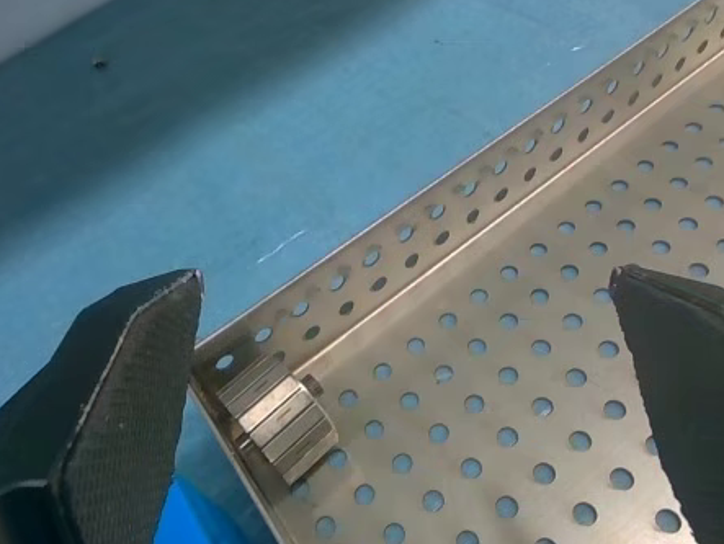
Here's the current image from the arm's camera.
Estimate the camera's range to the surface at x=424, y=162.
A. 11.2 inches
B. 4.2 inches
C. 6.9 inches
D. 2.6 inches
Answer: A.
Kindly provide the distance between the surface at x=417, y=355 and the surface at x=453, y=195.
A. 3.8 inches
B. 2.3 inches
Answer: B.
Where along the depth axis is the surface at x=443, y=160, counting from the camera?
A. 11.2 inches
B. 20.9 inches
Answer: A.
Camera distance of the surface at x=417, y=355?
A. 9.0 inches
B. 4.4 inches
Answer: A.
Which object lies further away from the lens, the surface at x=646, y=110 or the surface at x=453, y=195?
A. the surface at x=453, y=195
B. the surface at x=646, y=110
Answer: B.
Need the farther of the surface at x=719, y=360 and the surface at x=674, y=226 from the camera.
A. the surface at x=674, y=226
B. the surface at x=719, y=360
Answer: A.
